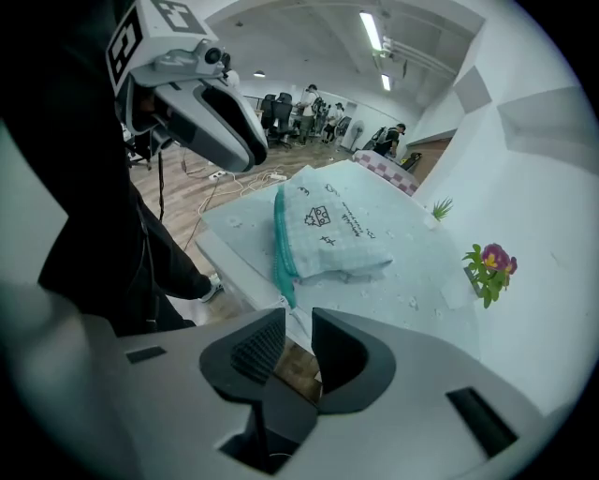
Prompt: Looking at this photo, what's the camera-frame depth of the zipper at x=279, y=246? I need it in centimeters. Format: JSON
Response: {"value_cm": 15.6}

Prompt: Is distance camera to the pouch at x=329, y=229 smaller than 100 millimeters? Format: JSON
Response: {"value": false}

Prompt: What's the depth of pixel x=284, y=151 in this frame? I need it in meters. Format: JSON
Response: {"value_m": 2.978}

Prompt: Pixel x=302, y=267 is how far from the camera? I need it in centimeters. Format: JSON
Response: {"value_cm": 14.4}

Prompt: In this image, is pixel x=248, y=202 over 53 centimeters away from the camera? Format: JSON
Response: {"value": false}

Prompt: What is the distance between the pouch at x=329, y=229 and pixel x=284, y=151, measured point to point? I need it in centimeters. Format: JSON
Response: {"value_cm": 347.5}

